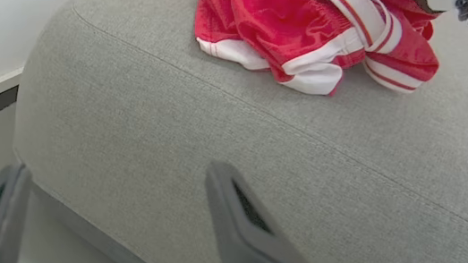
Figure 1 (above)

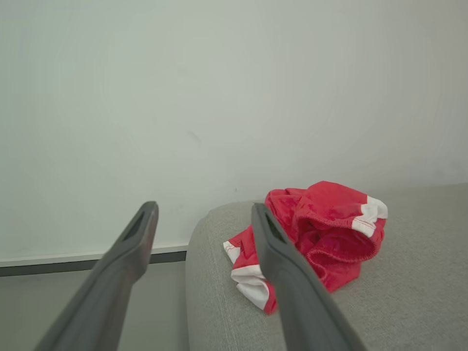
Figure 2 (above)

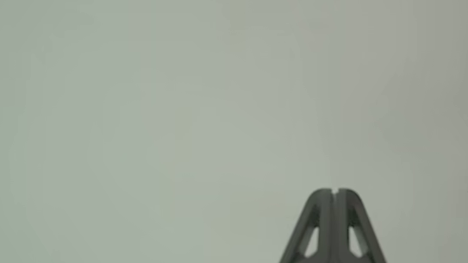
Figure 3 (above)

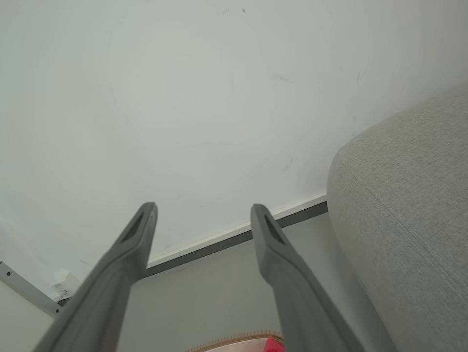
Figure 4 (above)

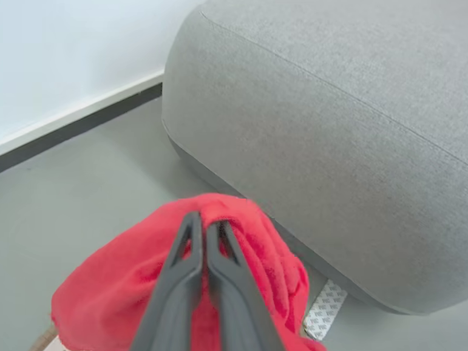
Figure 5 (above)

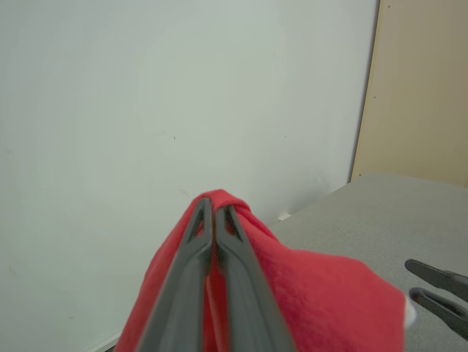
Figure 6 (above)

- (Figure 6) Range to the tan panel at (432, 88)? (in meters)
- Approximately 1.220 m
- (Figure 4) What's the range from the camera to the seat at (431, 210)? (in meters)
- Approximately 0.254 m
